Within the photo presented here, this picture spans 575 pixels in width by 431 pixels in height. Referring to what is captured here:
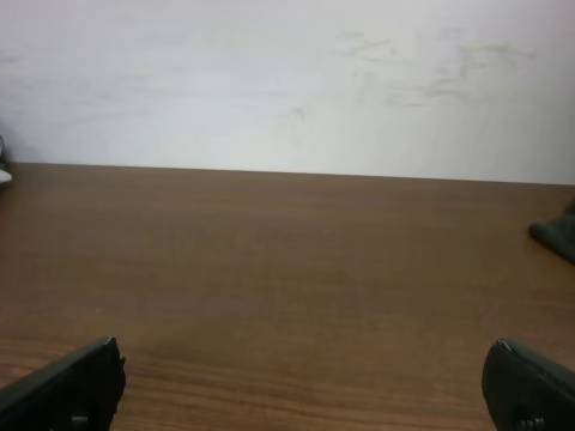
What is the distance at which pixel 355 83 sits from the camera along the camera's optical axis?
0.552 metres

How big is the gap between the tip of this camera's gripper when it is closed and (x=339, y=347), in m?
0.234

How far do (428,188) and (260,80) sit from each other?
29.5cm

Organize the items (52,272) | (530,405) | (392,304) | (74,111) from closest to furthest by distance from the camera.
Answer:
(530,405), (392,304), (52,272), (74,111)

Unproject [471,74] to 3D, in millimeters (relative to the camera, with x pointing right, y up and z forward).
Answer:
(254, 194, 523)

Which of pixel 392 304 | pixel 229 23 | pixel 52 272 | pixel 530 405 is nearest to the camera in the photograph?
pixel 530 405

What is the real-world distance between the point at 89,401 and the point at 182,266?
34.4 centimetres

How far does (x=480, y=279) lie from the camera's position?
0.383m

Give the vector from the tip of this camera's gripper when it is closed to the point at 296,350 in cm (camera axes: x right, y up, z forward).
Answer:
(0.4, -7.5, 22.0)

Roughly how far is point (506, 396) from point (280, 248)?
36.5 centimetres

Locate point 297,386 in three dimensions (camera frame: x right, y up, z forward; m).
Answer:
(0.008, -0.125, 0.284)

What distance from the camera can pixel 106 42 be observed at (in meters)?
0.578

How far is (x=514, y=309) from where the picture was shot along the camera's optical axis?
1.128 feet

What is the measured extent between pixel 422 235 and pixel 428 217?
4.8 cm

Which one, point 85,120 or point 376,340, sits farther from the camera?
point 85,120

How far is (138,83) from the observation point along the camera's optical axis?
60.0 cm

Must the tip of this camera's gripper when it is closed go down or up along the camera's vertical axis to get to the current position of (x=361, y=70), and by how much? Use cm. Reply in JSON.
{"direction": "up", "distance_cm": 24.0}

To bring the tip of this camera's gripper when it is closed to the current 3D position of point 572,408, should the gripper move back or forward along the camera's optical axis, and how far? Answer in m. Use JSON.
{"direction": "back", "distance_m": 0.032}

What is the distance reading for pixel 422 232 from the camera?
46.3 centimetres

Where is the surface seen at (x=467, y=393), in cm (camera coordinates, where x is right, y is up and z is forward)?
(13.0, -12.8, 27.3)

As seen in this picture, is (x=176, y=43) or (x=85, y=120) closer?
(x=176, y=43)

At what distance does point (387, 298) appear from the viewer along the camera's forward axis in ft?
1.194

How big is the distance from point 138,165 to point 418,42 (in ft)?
1.577

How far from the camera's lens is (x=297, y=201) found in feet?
1.778

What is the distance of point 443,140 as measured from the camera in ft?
1.870

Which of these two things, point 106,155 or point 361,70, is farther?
point 106,155

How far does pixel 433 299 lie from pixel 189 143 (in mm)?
447
